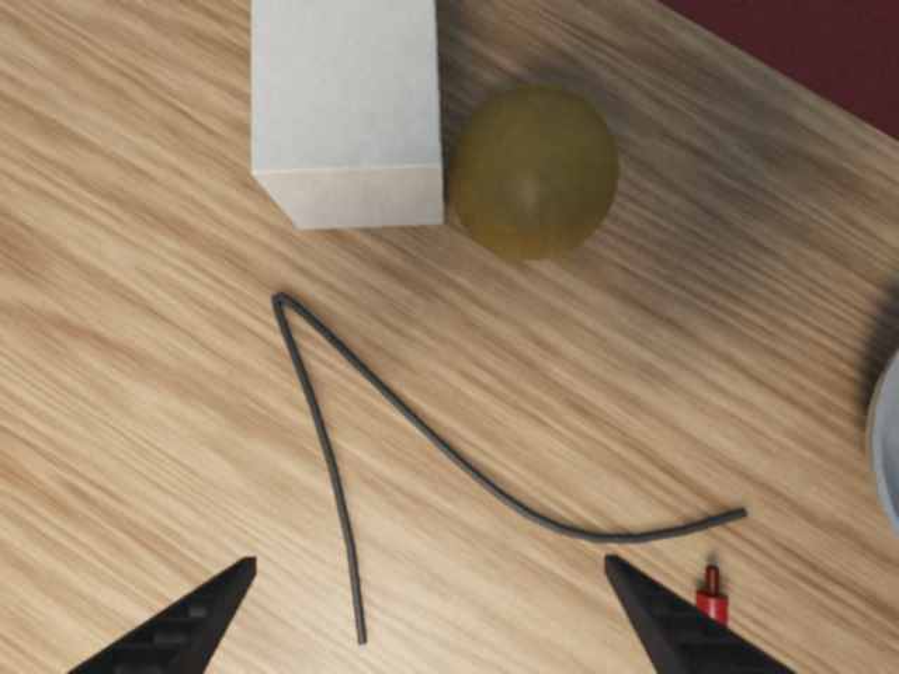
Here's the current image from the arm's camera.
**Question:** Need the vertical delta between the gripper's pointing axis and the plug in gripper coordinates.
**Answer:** You need 46 mm down.

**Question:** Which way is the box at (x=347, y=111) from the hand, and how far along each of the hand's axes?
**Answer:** Should be 28 mm left, 137 mm up and 47 mm forward.

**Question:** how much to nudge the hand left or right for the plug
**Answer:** I'd say 112 mm right.

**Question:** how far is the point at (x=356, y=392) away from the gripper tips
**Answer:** 101 mm in a straight line.

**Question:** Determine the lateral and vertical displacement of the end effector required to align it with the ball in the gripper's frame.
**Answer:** About 34 mm right and 116 mm up.

